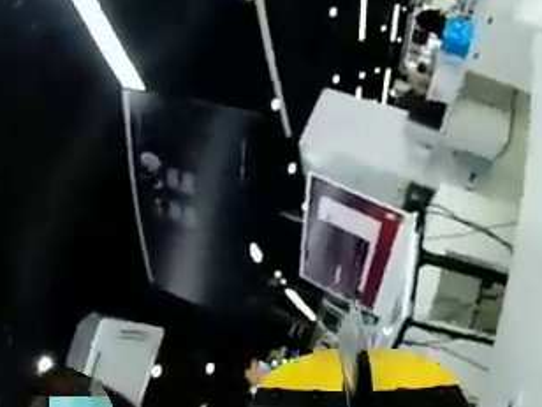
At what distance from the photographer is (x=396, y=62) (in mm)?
5357

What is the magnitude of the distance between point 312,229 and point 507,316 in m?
0.507

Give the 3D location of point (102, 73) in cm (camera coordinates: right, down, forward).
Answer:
(-115.9, -82.3, 219.6)

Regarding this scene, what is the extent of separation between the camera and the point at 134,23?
2277mm

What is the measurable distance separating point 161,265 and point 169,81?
214.6 cm

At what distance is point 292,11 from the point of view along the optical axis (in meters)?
3.784

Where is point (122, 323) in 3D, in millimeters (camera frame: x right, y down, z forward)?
(-1140, 870, 2519)

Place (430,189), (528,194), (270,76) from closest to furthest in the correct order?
(528,194) < (270,76) < (430,189)

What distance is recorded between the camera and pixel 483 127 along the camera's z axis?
10.870ft

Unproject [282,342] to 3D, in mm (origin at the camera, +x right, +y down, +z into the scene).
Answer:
(90, 1857, 4767)

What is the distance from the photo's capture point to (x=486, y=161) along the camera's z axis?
3.913 m

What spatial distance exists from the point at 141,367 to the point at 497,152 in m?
4.029

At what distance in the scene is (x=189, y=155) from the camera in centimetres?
81.2

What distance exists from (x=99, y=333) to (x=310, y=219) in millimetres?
2145

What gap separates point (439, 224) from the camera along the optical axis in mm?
1989

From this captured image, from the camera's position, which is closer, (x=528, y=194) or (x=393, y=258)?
(x=528, y=194)

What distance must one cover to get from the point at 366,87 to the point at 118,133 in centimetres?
409.3

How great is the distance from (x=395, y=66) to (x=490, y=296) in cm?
423.7

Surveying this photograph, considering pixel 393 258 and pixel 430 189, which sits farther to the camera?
pixel 430 189

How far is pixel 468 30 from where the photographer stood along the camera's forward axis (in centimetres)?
258.0

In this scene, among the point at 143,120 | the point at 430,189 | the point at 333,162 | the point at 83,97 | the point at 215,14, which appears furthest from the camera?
the point at 333,162

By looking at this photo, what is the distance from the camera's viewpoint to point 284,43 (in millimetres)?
3934

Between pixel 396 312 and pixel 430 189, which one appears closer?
pixel 396 312
